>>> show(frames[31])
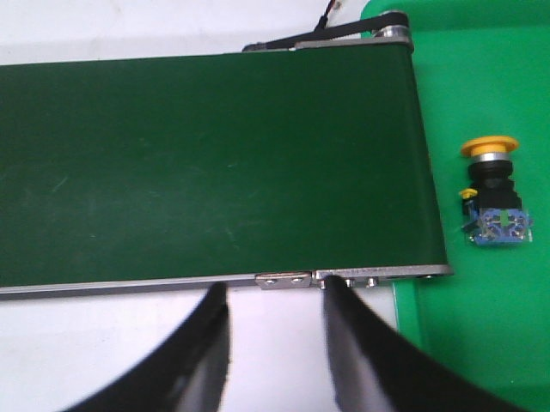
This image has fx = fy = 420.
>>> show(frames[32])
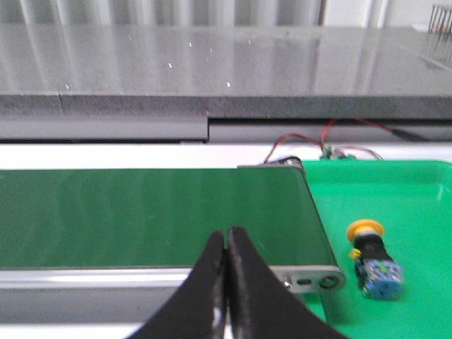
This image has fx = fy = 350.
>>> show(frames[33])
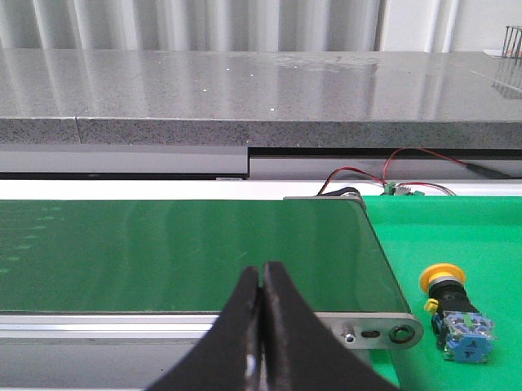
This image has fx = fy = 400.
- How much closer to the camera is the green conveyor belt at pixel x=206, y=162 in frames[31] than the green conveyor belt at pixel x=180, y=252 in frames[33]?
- 54 millimetres.
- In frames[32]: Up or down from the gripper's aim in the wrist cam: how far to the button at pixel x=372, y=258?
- Down: 133 millimetres.
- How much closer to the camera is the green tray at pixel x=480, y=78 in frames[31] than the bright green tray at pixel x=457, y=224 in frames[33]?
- 116 millimetres.
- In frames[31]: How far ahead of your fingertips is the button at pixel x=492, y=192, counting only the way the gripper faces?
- Approx. 177 millimetres.
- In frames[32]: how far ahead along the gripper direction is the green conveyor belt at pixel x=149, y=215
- Approx. 195 millimetres.
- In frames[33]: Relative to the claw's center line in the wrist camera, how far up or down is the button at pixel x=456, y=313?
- Down: 128 millimetres.
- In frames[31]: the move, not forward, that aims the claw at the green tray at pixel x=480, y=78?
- Right: 167 millimetres / up: 38 millimetres.
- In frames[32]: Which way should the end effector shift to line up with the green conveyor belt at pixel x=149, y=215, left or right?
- Left.
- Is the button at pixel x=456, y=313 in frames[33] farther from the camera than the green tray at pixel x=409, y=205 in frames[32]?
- No.
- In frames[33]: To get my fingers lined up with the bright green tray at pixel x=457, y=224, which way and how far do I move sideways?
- Right: 226 millimetres.
